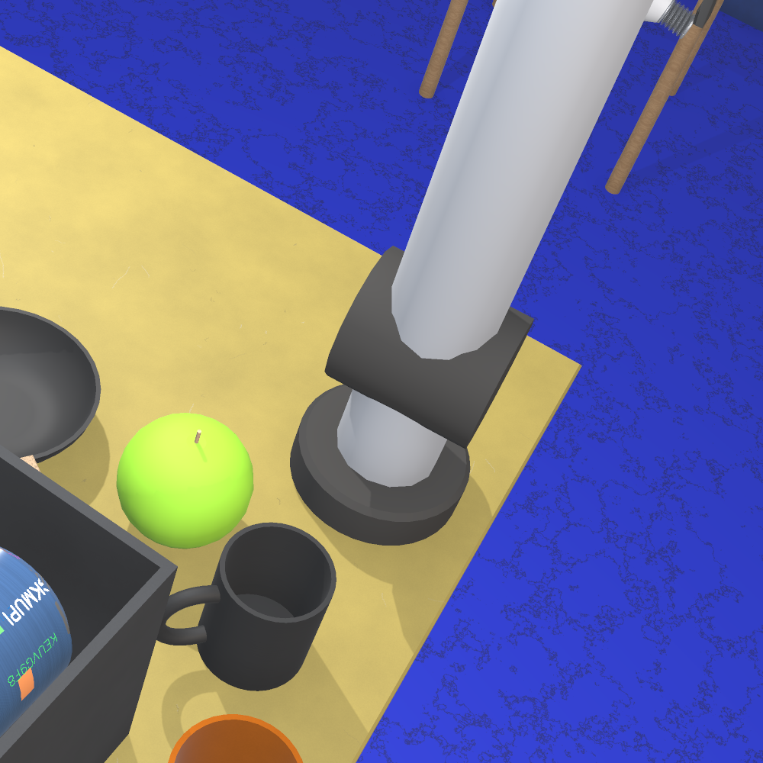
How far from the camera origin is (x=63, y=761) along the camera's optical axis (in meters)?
0.719

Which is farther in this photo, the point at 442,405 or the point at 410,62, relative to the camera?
the point at 410,62

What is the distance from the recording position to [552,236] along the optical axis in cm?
247.5

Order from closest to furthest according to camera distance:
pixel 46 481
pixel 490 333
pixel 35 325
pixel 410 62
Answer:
1. pixel 46 481
2. pixel 490 333
3. pixel 35 325
4. pixel 410 62

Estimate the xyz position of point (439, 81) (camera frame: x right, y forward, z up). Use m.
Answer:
(0.108, 2.685, 0.554)

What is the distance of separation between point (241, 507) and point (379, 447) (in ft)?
0.321

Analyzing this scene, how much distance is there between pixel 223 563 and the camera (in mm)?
823

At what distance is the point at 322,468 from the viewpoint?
0.942 metres

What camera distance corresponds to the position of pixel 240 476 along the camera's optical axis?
88.1 centimetres

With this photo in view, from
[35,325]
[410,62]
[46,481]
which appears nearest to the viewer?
[46,481]

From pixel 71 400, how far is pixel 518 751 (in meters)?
1.019

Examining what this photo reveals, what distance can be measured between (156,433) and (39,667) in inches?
8.57

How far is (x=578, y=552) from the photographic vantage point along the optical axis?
6.652ft

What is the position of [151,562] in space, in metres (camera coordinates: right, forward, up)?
(-0.111, 0.700, -0.087)

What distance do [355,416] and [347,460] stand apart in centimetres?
3.6

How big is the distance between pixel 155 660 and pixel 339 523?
155 mm

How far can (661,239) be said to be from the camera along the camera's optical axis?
254.9cm

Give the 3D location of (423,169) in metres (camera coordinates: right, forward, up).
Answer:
(0.073, 2.500, 0.364)

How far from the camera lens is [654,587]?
202.2cm

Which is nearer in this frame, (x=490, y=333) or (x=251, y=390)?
(x=490, y=333)

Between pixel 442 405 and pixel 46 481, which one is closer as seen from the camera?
pixel 46 481

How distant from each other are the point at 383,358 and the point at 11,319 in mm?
268

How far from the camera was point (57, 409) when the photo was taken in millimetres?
952
